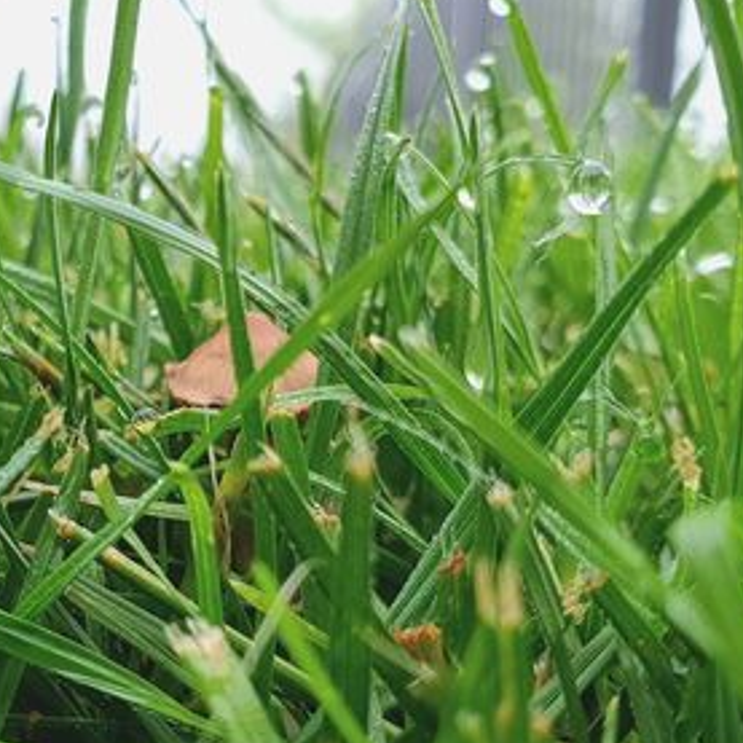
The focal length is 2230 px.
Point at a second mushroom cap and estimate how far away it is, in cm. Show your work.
Location: (221, 368)
Edge pixels: (167, 382), (312, 355)
Apparent span = sqrt((312 - 167)^2 + (382 - 355)^2) = 147 px
True span: about 1.6 cm
Depth = focal length * true span / apparent span = 2230 * 1.6 / 147 = 24.3 cm
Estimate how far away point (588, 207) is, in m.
0.237
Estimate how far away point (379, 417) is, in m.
0.214
